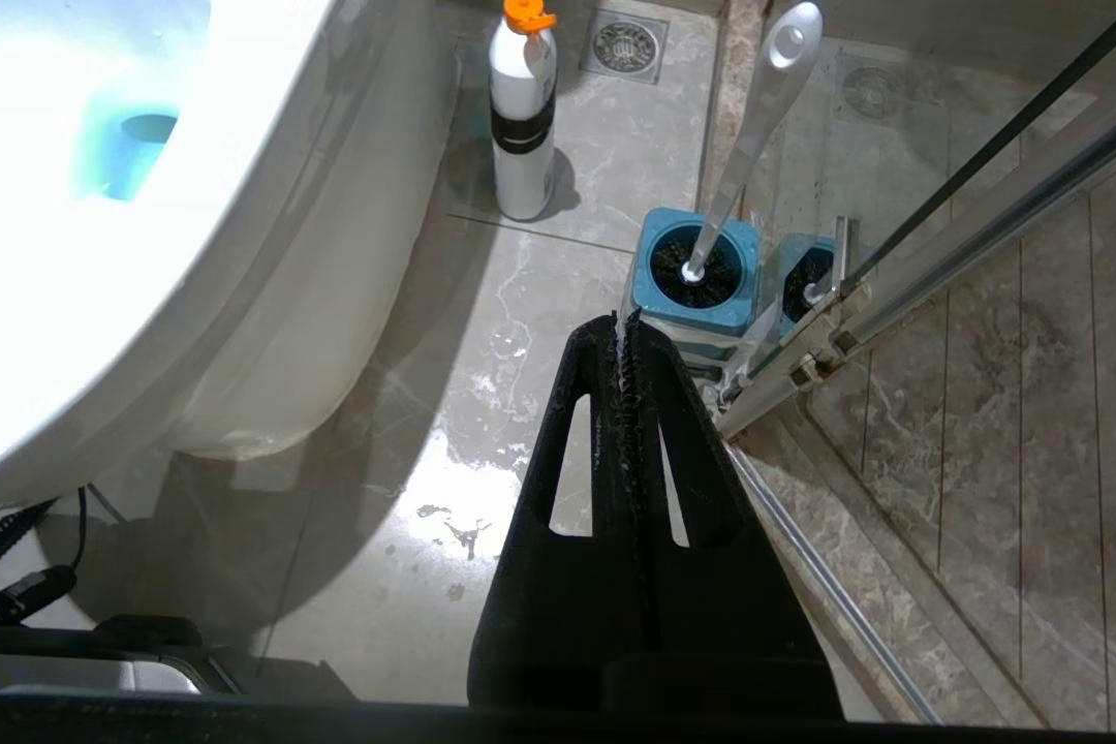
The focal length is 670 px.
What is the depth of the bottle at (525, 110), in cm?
60.8
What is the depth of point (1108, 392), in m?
0.72
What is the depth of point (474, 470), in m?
0.68
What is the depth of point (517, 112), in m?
0.59
